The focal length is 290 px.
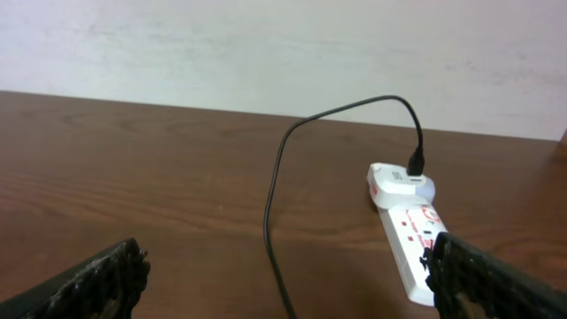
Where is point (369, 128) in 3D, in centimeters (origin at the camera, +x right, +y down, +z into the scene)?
(18.0, -6.1, 58.1)

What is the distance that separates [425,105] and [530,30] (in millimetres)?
204

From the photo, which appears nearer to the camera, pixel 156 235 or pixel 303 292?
pixel 303 292

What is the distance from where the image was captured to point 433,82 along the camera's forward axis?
564 millimetres

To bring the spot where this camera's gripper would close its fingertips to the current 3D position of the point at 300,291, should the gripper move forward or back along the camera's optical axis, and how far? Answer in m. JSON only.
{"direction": "forward", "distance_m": 0.167}

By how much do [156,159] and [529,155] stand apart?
2.124 ft

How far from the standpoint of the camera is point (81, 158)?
427 mm

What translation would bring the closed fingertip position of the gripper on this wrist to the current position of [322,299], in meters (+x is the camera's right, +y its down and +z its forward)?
(0.038, 0.091, 0.160)

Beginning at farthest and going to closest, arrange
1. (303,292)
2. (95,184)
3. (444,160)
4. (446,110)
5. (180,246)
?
1. (446,110)
2. (444,160)
3. (95,184)
4. (180,246)
5. (303,292)

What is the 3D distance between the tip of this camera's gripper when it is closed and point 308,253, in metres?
0.216

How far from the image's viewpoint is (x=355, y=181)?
1.366 ft

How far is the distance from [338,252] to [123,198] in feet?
0.877

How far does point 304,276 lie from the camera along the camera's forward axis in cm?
27.6

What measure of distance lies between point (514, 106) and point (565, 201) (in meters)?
0.251

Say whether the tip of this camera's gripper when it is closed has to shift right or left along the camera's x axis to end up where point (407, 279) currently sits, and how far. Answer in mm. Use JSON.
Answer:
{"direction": "right", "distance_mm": 119}

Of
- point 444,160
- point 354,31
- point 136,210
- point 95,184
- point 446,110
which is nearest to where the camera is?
point 136,210

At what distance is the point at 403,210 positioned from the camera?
330 millimetres

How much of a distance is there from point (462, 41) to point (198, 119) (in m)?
0.518

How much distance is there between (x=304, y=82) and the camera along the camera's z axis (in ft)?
1.899

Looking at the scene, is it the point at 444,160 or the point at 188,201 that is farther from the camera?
the point at 444,160

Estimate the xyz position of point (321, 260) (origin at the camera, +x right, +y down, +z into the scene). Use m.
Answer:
(0.041, 0.104, 0.291)

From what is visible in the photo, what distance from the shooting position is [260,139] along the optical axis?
0.512m

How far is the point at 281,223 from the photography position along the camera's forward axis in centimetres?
33.5

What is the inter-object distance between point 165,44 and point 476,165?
0.606 m

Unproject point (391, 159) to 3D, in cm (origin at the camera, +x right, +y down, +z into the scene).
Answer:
(18.4, 0.1, 47.9)

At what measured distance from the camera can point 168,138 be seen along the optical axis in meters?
0.495
